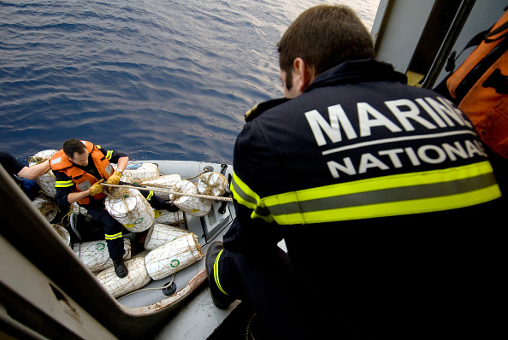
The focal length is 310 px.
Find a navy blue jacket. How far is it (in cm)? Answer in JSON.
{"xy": [368, 216], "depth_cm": 56.2}
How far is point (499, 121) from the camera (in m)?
0.920
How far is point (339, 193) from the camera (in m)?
0.572
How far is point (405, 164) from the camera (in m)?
0.553
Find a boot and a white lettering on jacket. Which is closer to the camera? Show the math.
Boot: pixel (211, 278), depth ≈ 116.3 cm
White lettering on jacket: pixel (378, 120), depth ≈ 57.2 cm
Compare the depths: 57.2 < 116.3
Closer: white lettering on jacket
